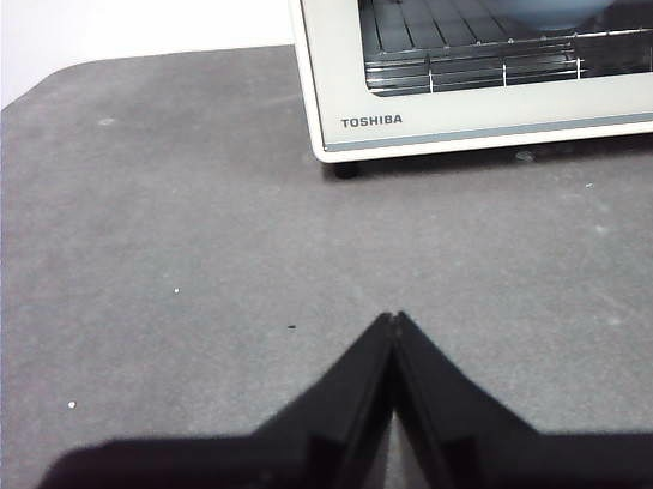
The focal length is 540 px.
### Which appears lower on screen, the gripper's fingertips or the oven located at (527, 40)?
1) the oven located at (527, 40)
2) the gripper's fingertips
2) the gripper's fingertips

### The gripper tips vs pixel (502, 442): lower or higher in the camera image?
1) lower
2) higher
2) higher

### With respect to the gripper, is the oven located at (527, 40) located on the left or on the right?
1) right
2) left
1) right

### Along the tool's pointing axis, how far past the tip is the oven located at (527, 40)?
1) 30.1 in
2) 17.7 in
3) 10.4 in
3) 10.4 in

